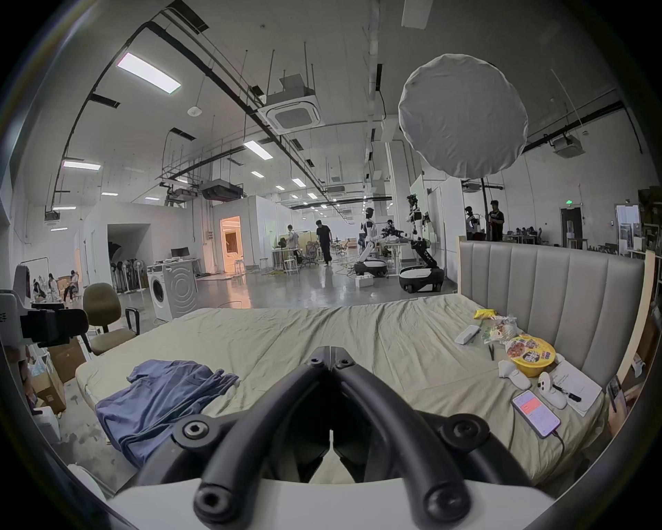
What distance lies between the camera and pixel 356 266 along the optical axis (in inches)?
167.65

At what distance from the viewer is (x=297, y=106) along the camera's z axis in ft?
8.458

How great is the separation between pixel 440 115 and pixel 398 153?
5692 mm

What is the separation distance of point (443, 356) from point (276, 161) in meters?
8.396

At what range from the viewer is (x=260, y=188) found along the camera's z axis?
7.832 meters

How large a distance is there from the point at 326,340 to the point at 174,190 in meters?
8.247

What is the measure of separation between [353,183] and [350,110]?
127.11 inches

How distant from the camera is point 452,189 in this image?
8.333 ft

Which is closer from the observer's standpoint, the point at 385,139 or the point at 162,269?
the point at 162,269

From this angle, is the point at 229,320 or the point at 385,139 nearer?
the point at 229,320

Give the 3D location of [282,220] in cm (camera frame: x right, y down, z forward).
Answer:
(-205.8, -190.8, 803.3)

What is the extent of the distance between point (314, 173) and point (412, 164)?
453.3 centimetres

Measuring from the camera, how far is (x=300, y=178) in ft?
25.230

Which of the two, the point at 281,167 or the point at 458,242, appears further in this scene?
the point at 281,167

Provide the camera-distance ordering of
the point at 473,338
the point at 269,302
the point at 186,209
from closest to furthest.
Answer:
the point at 473,338, the point at 269,302, the point at 186,209

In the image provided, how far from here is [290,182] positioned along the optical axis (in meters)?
7.770

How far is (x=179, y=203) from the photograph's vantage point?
20.371 feet

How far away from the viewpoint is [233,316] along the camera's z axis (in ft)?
3.728

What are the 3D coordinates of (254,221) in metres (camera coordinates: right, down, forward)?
(-2.964, -1.715, 7.122)

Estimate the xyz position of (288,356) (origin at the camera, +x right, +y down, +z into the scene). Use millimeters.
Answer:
(-162, 345, 674)

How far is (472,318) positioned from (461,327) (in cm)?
12.2

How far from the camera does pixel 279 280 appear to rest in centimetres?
523.7

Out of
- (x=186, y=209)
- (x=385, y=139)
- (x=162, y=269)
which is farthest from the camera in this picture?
(x=186, y=209)
